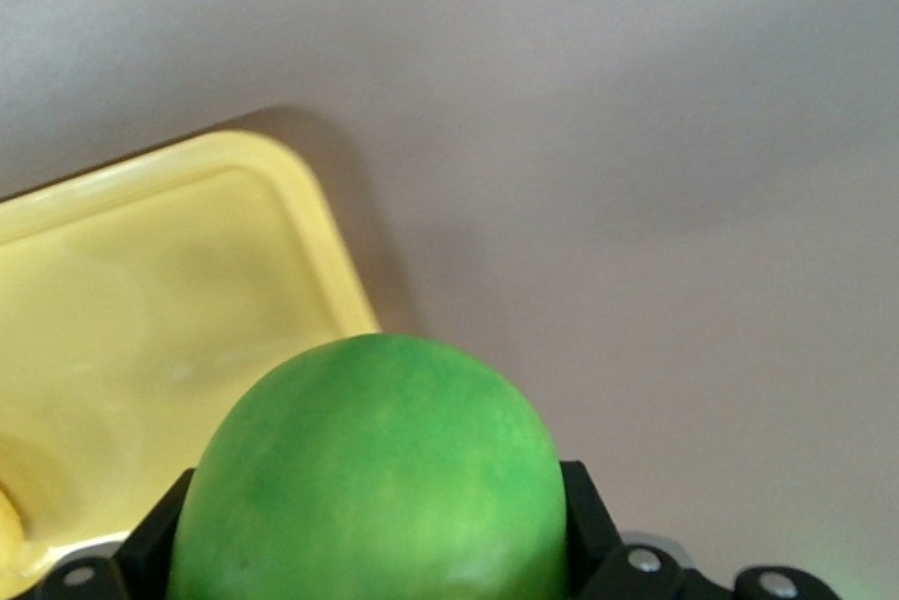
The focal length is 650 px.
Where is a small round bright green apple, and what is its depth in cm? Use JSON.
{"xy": [377, 495], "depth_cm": 10.4}
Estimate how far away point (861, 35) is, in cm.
27.7
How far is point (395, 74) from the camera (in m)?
0.283
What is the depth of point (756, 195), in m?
0.309
